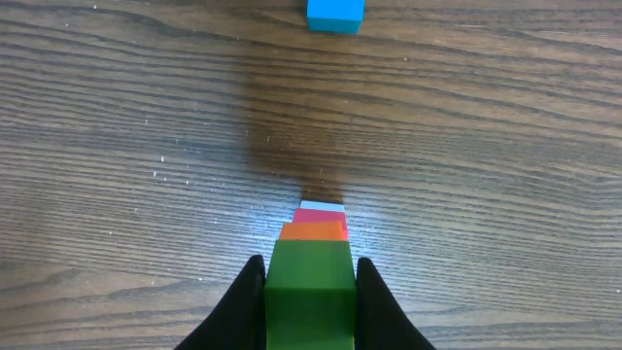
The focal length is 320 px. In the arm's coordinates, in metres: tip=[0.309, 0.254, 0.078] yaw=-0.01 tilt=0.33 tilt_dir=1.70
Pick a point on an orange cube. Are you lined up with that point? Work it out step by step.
Orange cube: pixel (313, 230)
Going straight down, the gripper lands at: (310, 276)
Offset right in the image ≈ 0.000 m
Offset up in the image ≈ 0.008 m
Image right, in the arm's axes = (cos(yaw), sin(yaw)) = (cos(-0.01), sin(-0.01)) = (1.000, -0.010)
Image up, in the arm's axes = (-sin(yaw), cos(yaw)) = (0.010, 1.000)
Move = offset right × image right + offset up × image up = 0.000 × (1.000, -0.010) + 0.008 × (0.010, 1.000) = (0.000, 0.008) m
Goal = tip + move = (0.309, 0.254) + (0.000, 0.008) = (0.309, 0.262) m
Length of the move = √(0.000² + 0.008²) = 0.008 m
Lined up (within 0.02 m)? 0.008 < 0.02, so yes
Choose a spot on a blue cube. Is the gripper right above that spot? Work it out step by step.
Blue cube: pixel (335, 15)
Going straight down, the gripper lands at: (310, 276)
Offset right in the image ≈ 0.006 m
Offset up in the image ≈ 0.096 m
Image right, in the arm's axes = (cos(yaw), sin(yaw)) = (cos(-0.01), sin(-0.01)) = (1.000, -0.010)
Image up, in the arm's axes = (-sin(yaw), cos(yaw)) = (0.010, 1.000)
Move = offset right × image right + offset up × image up = 0.006 × (1.000, -0.010) + 0.096 × (0.010, 1.000) = (0.007, 0.096) m
Goal = tip + move = (0.309, 0.254) + (0.007, 0.096) = (0.316, 0.350) m
Length of the move = √(0.007² + 0.096²) = 0.096 m
Lined up (within 0.02 m)? 0.096 ≥ 0.02, so no
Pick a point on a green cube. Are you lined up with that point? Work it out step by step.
Green cube: pixel (309, 293)
Going straight down, the gripper lands at: (310, 276)
Offset right in the image ≈ 0.001 m
Offset up in the image ≈ 0.005 m (as if seen from straight overhead; perspective puts the point's pixel below the landing spot)
Image right, in the arm's axes = (cos(yaw), sin(yaw)) = (cos(-0.01), sin(-0.01)) = (1.000, -0.010)
Image up, in the arm's axes = (-sin(yaw), cos(yaw)) = (0.010, 1.000)
Move = offset right × image right + offset up × image up = 0.001 × (1.000, -0.010) + 0.005 × (0.010, 1.000) = (0.001, 0.005) m
Goal = tip + move = (0.309, 0.254) + (0.001, 0.005) = (0.310, 0.259) m
Length of the move = √(0.001² + 0.005²) = 0.005 m
Lined up (within 0.02 m)? 0.005 < 0.02, so yes
